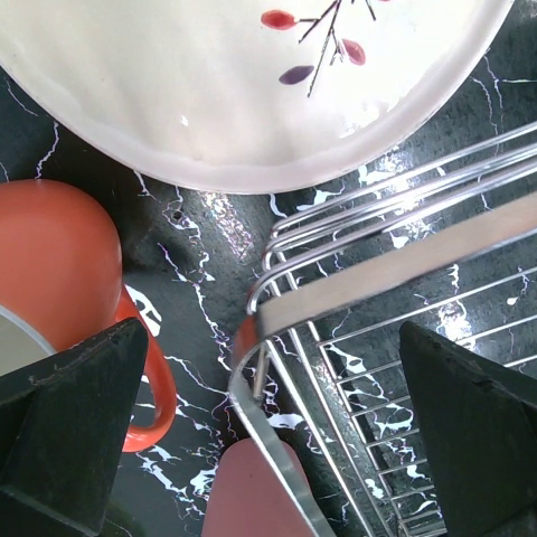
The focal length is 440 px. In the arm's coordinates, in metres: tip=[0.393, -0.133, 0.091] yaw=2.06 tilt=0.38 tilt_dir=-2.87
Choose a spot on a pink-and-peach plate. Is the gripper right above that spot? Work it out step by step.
Pink-and-peach plate: at (235, 88)
Where the gripper would land: (263, 236)
Gap right in the picture ≈ -0.012 m
Gap up in the picture ≈ 0.070 m
Picture right, in the arm's axes = (cos(yaw), sin(yaw)) = (cos(2.06), sin(2.06)) = (-0.470, 0.883)
Picture up, in the arm's axes = (-sin(yaw), cos(yaw)) = (-0.883, -0.470)
Move = gap right × picture right + gap up × picture up = -0.012 × (-0.470, 0.883) + 0.070 × (-0.883, -0.470) = (-0.056, -0.043) m
New position = tip + move = (0.393, -0.133) + (-0.056, -0.043) = (0.337, -0.176) m
Distance to move = √((-0.056)² + (-0.043)²) = 0.071 m
Lined up (within 0.02 m)? 0.071 ≥ 0.02, so no
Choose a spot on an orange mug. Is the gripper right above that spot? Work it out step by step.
Orange mug: at (28, 241)
Where the gripper would land: (263, 236)
Gap right in the picture ≈ -0.077 m
Gap up in the picture ≈ 0.032 m
Picture right, in the arm's axes = (cos(yaw), sin(yaw)) = (cos(2.06), sin(2.06)) = (-0.470, 0.883)
Picture up, in the arm's axes = (-sin(yaw), cos(yaw)) = (-0.883, -0.470)
Move = gap right × picture right + gap up × picture up = -0.077 × (-0.470, 0.883) + 0.032 × (-0.883, -0.470) = (0.008, -0.083) m
New position = tip + move = (0.393, -0.133) + (0.008, -0.083) = (0.401, -0.216) m
Distance to move = √(0.008² + (-0.083)²) = 0.083 m
Lined up (within 0.02 m)? 0.083 ≥ 0.02, so no
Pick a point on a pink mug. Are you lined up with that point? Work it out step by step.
Pink mug: at (252, 498)
Where the gripper would land: (263, 236)
Gap right in the picture ≈ -0.008 m
Gap up in the picture ≈ -0.139 m
Picture right, in the arm's axes = (cos(yaw), sin(yaw)) = (cos(2.06), sin(2.06)) = (-0.470, 0.883)
Picture up, in the arm's axes = (-sin(yaw), cos(yaw)) = (-0.883, -0.470)
Move = gap right × picture right + gap up × picture up = -0.008 × (-0.470, 0.883) + (-0.139) × (-0.883, -0.470) = (0.126, 0.058) m
New position = tip + move = (0.393, -0.133) + (0.126, 0.058) = (0.519, -0.075) m
Distance to move = √(0.126² + 0.058²) = 0.139 m
Lined up (within 0.02 m)? 0.139 ≥ 0.02, so no
